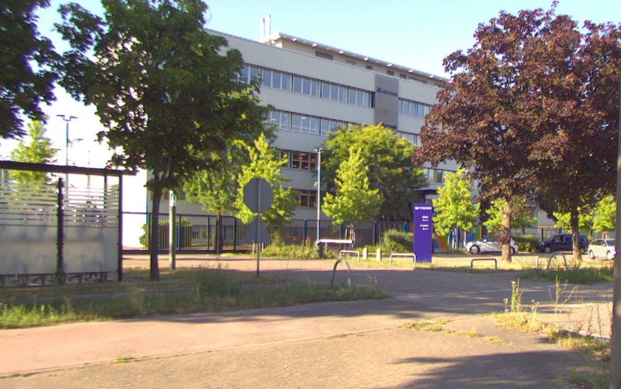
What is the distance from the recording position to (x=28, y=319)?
27.0ft

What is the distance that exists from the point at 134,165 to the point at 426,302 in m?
8.36

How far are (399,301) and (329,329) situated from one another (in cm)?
308

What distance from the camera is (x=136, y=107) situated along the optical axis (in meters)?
15.0

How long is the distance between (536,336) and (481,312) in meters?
2.16

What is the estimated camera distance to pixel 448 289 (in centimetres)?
1322

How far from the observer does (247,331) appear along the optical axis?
791 centimetres

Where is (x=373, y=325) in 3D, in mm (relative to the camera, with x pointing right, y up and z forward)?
(956, -1885, 8522)

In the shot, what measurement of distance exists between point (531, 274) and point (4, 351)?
14775 millimetres

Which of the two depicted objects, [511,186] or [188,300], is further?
[511,186]

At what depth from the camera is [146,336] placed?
24.5 feet

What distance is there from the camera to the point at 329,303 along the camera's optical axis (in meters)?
10.4

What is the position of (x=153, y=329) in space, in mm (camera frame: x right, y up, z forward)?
(-2074, -1740, 7866)

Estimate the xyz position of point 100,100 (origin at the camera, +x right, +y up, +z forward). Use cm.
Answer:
(-424, 182, 1251)

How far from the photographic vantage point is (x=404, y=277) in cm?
1634

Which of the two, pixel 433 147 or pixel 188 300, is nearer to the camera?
pixel 188 300

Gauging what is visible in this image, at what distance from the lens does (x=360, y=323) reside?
8583 mm

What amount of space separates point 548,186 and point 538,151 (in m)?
8.13

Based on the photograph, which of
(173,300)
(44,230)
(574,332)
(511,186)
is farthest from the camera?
(511,186)

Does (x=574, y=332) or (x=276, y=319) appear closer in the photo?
(x=574, y=332)

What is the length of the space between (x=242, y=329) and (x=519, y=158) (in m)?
18.8

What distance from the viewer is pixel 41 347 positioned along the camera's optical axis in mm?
6756

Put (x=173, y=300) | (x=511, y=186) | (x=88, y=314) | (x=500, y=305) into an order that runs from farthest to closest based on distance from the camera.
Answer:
(x=511, y=186), (x=500, y=305), (x=173, y=300), (x=88, y=314)
